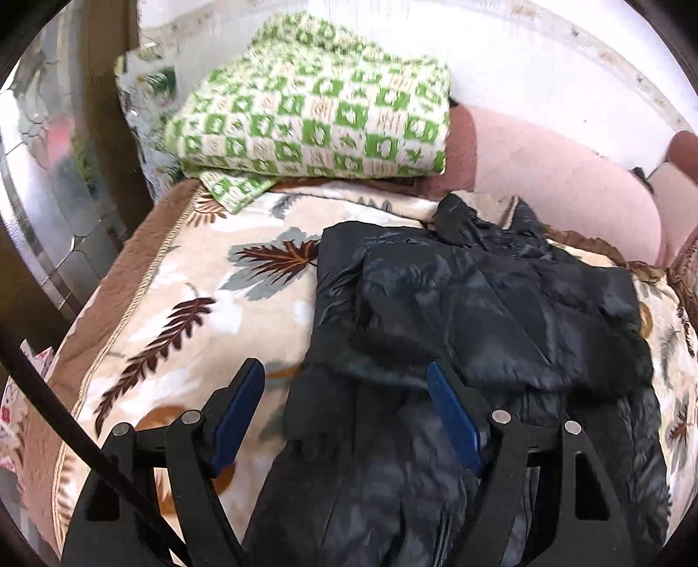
1. From the viewpoint of this shot, is the green checked quilt located at (314, 118) under 20 cm away? Yes or no?
No.
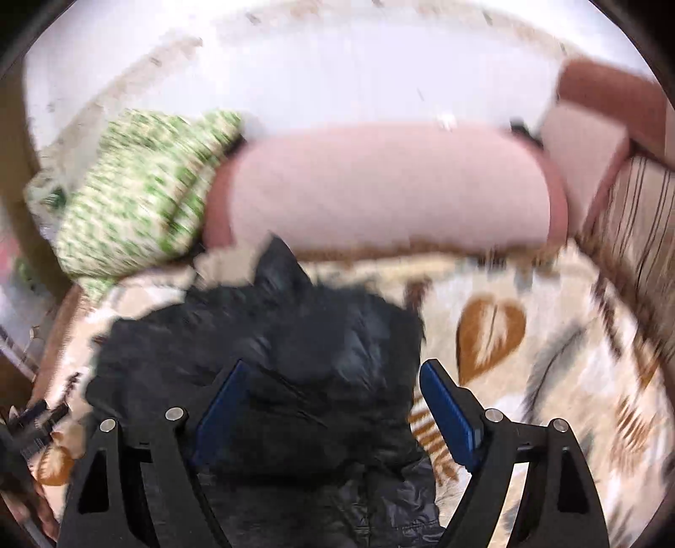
2. From the viewpoint of this shot, is the pink bolster located at (388, 190) under 50 cm away? Yes or no?
Yes.
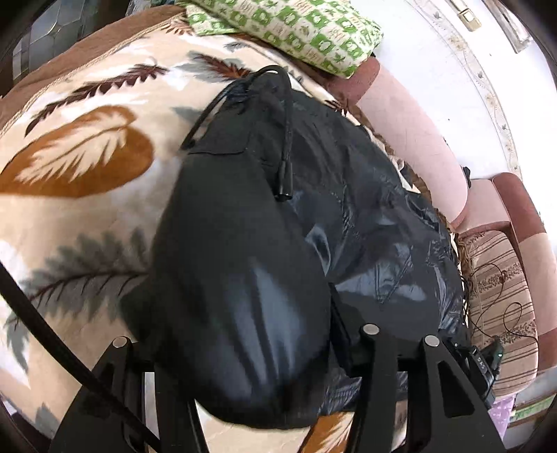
3. From the viewpoint of this shot, is the spot at (125, 91) under 8 cm away? Yes or no?
No.
